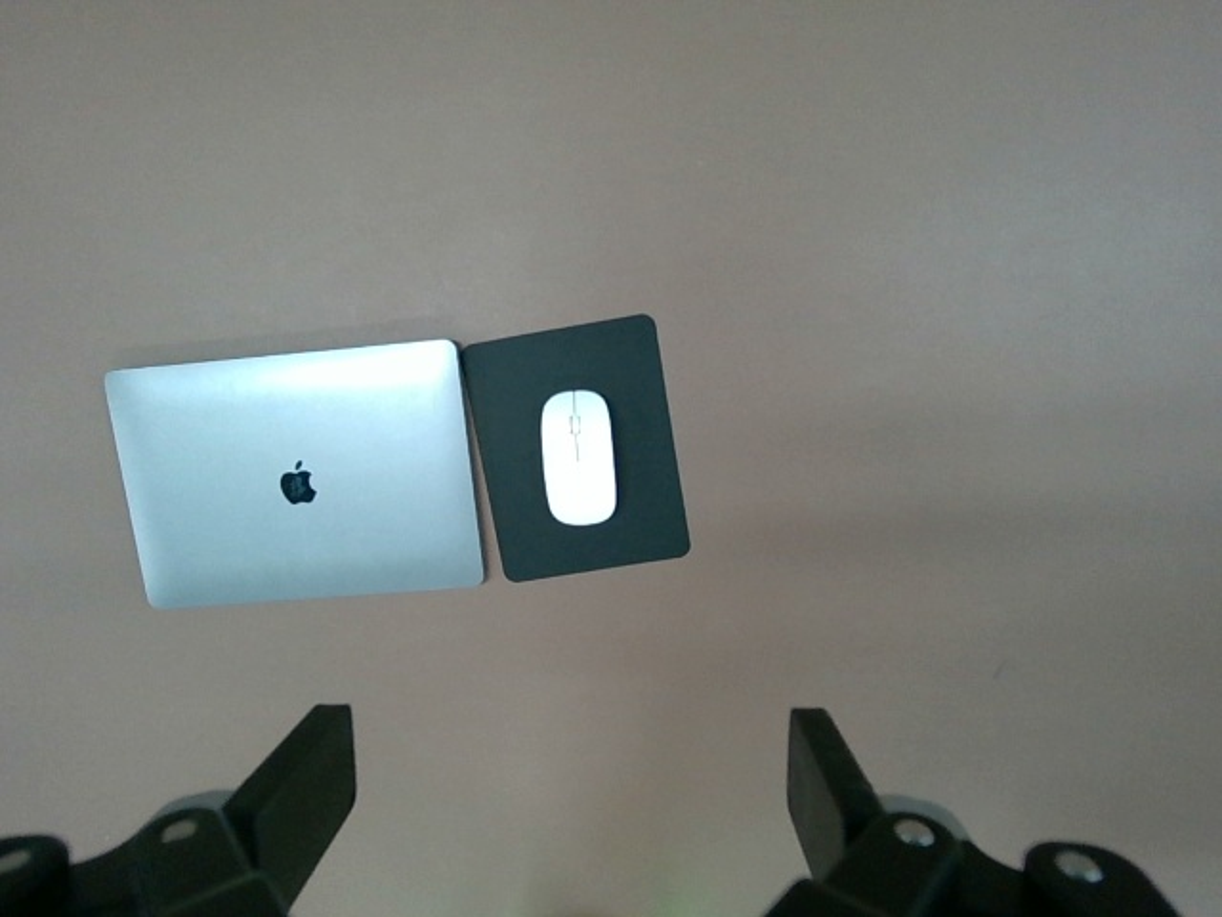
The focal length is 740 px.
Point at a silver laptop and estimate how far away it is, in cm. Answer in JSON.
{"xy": [298, 476], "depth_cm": 63.2}
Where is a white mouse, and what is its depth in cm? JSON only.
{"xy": [575, 425], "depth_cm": 60.8}
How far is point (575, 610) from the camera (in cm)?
65.2
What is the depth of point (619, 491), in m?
0.635
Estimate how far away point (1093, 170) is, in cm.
58.6
